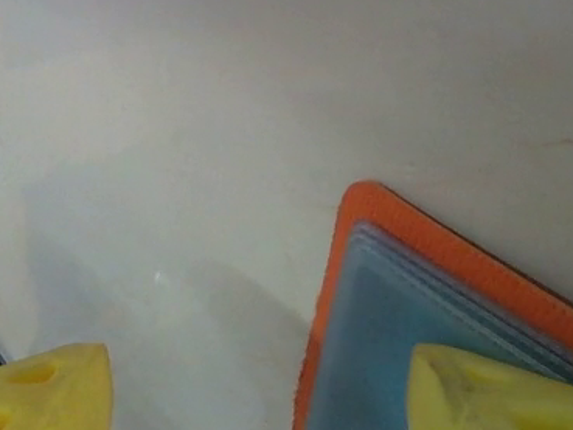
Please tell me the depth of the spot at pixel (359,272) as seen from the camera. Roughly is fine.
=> Around 11 cm.
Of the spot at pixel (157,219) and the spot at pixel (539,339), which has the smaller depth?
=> The spot at pixel (539,339).
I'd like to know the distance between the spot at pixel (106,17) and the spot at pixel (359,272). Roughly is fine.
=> Around 10 cm.
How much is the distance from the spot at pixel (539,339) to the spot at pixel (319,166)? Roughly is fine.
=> Around 5 cm.
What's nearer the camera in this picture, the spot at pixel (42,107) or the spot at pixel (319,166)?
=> The spot at pixel (319,166).
